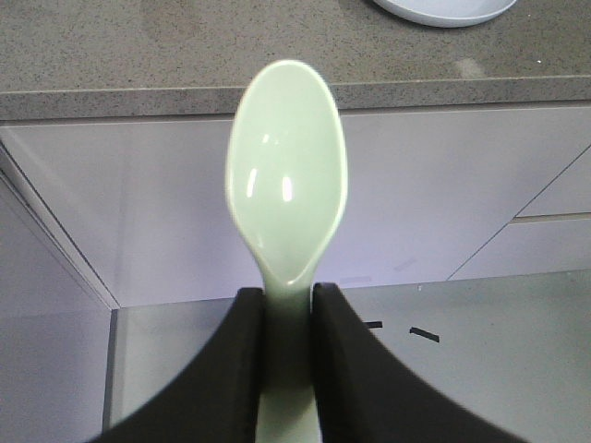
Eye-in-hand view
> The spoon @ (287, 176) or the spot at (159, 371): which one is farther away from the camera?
the spot at (159, 371)
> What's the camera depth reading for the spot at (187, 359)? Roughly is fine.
112 cm
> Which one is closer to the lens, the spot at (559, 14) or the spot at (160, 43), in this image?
the spot at (160, 43)
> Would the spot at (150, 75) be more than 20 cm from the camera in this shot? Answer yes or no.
yes
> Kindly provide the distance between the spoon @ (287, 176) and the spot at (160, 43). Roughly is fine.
44 cm
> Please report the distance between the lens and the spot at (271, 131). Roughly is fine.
12 cm
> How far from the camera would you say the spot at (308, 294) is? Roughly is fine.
12 cm
